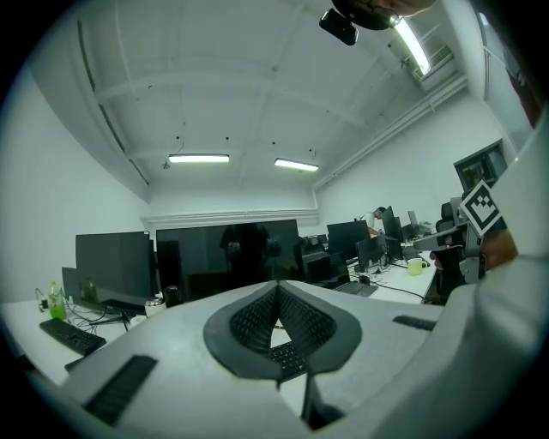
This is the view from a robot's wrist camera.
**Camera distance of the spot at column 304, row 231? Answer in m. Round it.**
approximately 4.4m

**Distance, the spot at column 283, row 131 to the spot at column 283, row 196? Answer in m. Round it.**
approximately 2.0m

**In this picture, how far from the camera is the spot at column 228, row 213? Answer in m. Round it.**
approximately 3.4m

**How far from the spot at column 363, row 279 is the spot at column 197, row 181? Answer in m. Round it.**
approximately 4.2m

